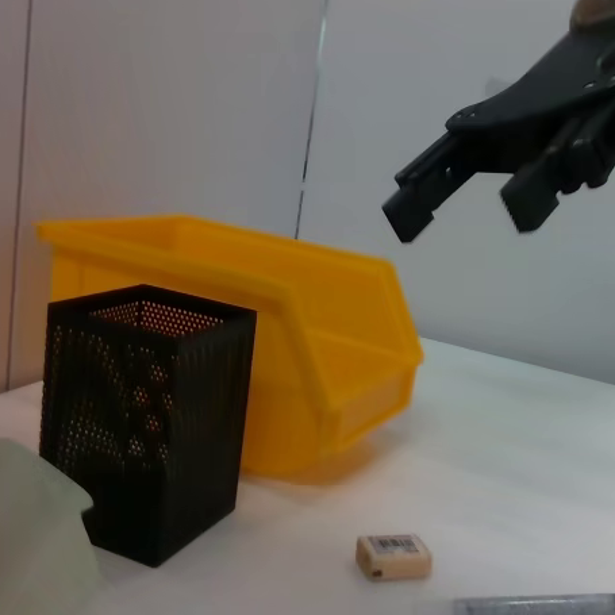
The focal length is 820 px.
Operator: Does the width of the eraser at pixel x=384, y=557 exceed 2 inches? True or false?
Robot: false
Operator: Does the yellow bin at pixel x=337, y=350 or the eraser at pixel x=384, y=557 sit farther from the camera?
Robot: The yellow bin, by depth.
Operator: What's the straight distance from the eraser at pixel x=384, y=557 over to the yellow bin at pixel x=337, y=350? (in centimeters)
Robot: I'd say 20.4 centimeters.
